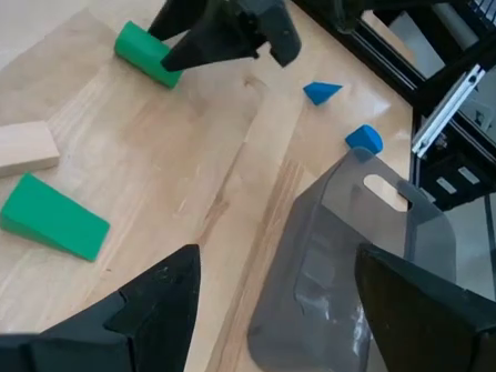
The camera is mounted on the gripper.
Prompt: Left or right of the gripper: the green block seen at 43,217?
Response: Left.

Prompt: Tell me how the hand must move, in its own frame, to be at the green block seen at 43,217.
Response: 132 millimeters to the left, 27 millimeters down and 105 millimeters forward.

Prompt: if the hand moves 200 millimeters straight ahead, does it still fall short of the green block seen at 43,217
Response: No.

